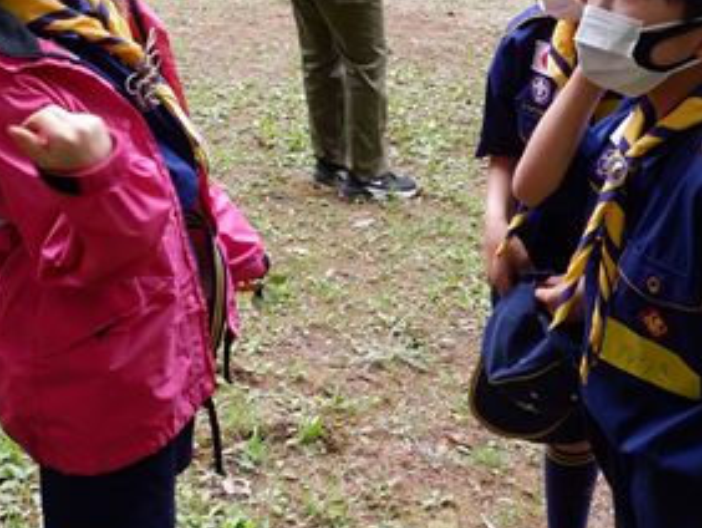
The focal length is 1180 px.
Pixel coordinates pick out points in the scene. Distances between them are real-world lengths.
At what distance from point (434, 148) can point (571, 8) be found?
3293 mm

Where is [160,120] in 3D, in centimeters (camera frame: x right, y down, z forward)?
(-32, -24, 194)

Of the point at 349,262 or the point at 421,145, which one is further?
the point at 421,145

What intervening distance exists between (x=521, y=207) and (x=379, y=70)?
2.55 meters

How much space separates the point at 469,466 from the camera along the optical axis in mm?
3410

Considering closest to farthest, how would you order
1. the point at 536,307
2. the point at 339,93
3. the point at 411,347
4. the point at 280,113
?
the point at 536,307, the point at 411,347, the point at 339,93, the point at 280,113

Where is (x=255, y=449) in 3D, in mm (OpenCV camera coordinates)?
(-274, 522, 3415)

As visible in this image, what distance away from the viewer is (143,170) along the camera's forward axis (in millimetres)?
1713

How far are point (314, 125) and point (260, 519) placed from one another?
2.25 m

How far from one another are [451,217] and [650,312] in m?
2.94

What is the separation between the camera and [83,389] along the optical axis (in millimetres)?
1855

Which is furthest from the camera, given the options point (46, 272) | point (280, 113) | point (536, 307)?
point (280, 113)

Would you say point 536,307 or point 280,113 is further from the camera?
point 280,113

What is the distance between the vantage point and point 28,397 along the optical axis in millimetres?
1884

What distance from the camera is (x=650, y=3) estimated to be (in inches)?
69.8

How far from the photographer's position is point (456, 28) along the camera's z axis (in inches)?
277

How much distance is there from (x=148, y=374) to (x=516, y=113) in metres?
0.91

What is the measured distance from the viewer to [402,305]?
13.9 feet

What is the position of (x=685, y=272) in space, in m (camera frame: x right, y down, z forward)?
(0.50, 0.01, 1.81)

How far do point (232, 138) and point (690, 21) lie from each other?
3.96 m

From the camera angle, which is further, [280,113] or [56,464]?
[280,113]

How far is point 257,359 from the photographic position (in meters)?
3.87

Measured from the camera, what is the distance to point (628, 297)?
6.27 feet
